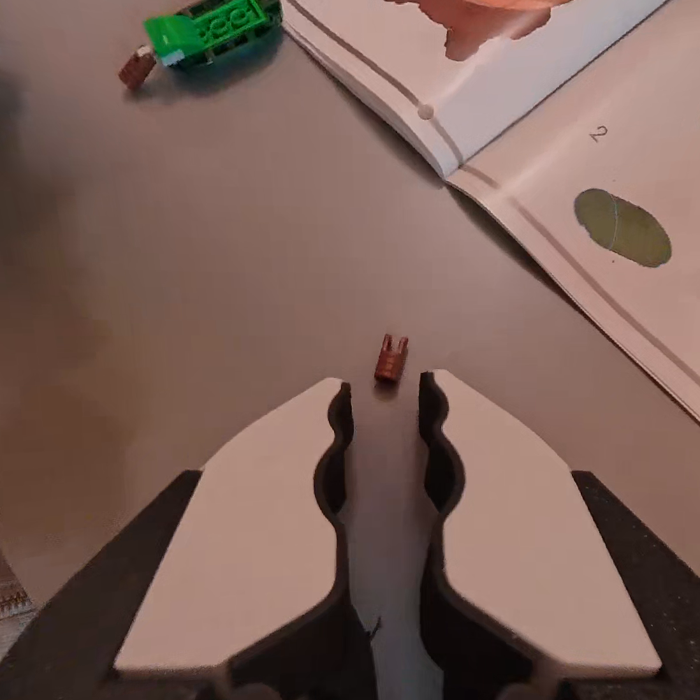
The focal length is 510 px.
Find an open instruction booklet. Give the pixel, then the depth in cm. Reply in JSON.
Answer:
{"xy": [643, 143], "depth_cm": 16.3}

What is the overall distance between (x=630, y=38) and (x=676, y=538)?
6.40 inches

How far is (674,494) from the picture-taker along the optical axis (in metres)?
0.127

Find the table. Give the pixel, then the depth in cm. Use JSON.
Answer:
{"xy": [179, 241], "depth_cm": 18.7}

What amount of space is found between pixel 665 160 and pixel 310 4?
0.140 m

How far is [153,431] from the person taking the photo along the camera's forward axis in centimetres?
16.2

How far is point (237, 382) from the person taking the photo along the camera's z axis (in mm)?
163

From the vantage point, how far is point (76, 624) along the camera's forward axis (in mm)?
65

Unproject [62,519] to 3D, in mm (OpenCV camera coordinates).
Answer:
(-86, 54, 157)

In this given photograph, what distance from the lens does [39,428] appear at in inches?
6.70

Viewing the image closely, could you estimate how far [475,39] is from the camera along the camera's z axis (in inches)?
7.17

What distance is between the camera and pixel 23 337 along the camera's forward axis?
0.604ft

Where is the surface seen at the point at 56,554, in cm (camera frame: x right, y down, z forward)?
(-8.6, 6.4, 15.3)

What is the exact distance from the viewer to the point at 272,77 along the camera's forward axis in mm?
207
